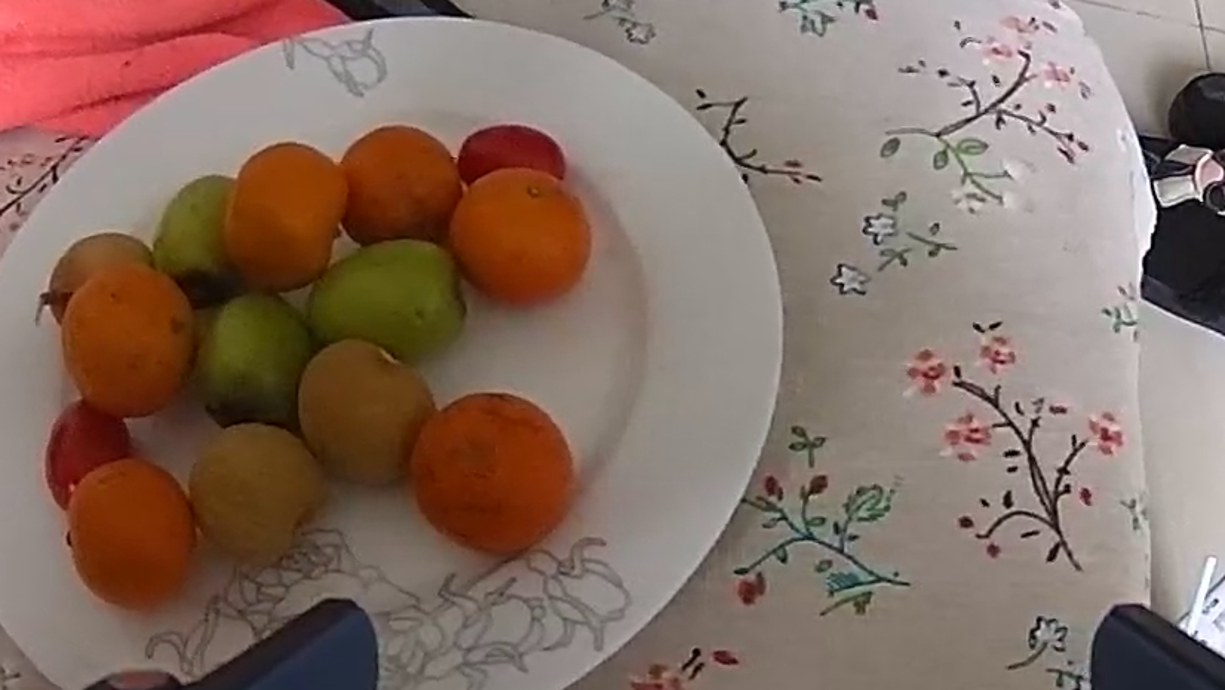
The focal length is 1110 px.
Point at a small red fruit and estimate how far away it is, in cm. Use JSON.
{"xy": [504, 147], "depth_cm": 26.2}
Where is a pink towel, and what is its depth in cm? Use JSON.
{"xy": [34, 27], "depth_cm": 29.1}
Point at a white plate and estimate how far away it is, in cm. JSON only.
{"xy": [653, 362], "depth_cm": 24.5}
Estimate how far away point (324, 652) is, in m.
0.111
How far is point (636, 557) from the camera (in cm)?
21.4
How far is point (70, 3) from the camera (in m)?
0.293
